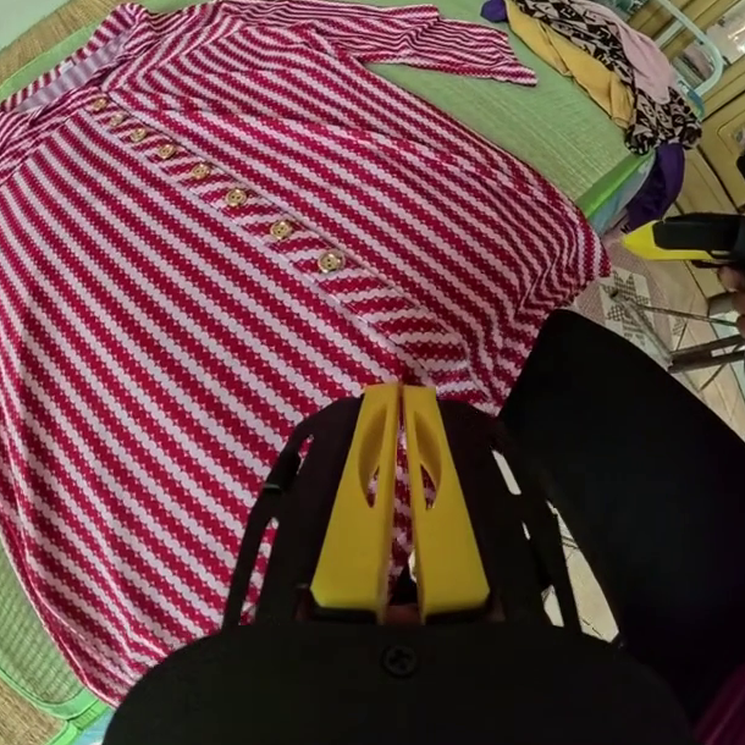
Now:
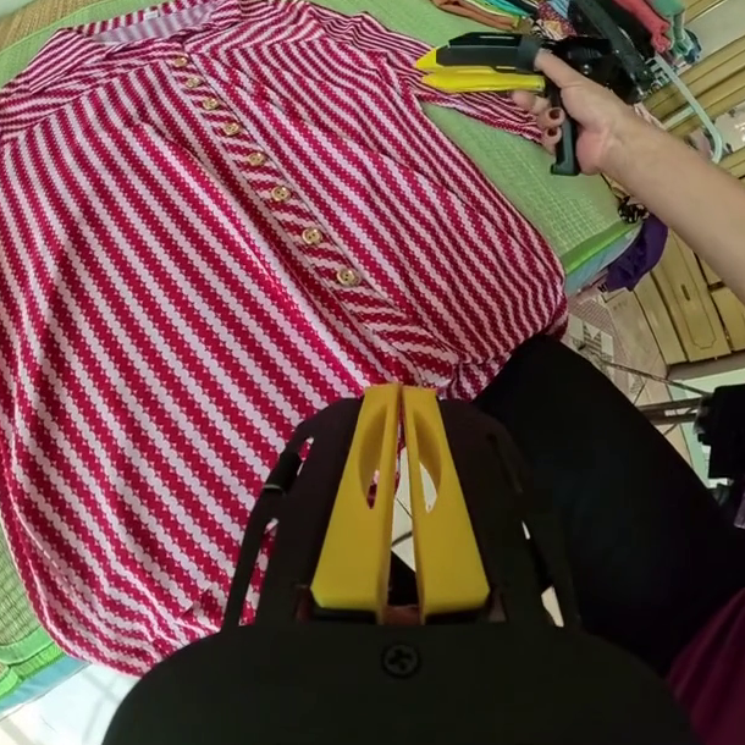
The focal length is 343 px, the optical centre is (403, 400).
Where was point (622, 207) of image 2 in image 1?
[628, 138]
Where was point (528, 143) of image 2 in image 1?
[503, 85]
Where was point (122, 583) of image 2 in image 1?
[141, 648]
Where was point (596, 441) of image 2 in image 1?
[639, 425]
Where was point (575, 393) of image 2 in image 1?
[609, 370]
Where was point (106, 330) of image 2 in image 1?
[75, 405]
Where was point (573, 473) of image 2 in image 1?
[615, 467]
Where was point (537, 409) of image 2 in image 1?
[566, 396]
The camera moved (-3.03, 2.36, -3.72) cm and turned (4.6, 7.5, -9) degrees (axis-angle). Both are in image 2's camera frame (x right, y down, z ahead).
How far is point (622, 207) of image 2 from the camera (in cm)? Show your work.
Same point in image 1: (628, 138)
Lens distortion: too large to triangulate
Depth ≈ 42.3 cm
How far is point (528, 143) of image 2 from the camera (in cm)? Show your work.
Same point in image 1: (503, 85)
Lens distortion: too large to triangulate
Depth ≈ 37.0 cm
